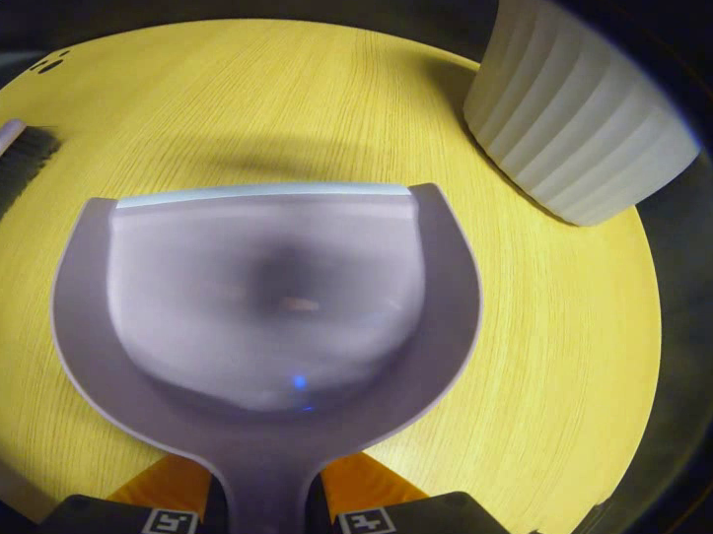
Camera-to-pixel (525, 391) range?
Answer: 175 mm.
am i right that pixel (290, 296) is further from camera than pixel (157, 77)
Yes or no?
Answer: no
What's the depth of pixel (54, 389) in this frame?
Answer: It's roughly 99 mm from the lens.
